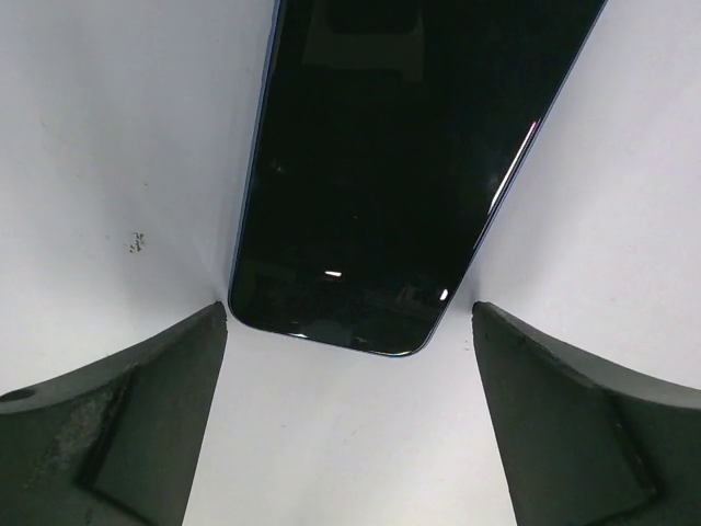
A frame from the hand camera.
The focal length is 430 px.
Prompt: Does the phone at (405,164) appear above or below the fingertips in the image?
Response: above

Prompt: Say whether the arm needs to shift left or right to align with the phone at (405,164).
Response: right

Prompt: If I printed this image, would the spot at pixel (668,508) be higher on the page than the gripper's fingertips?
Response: no

